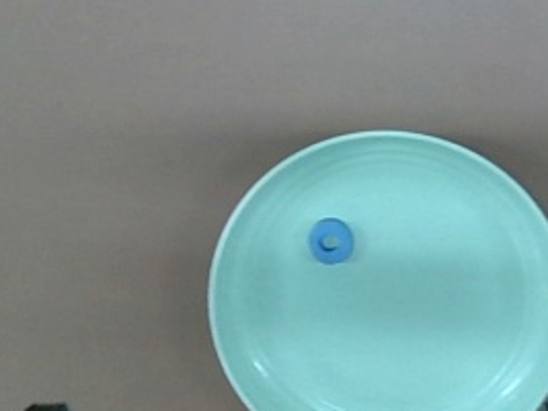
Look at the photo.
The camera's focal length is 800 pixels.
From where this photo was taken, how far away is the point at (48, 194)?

Approximately 19.2 in

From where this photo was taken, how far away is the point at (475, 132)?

Approximately 17.0 in

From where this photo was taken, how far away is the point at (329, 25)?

Approximately 17.0 in

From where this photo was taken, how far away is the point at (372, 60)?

Approximately 17.0 in

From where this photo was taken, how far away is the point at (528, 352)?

Approximately 17.3 in

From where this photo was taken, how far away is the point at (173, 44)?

Approximately 17.8 in

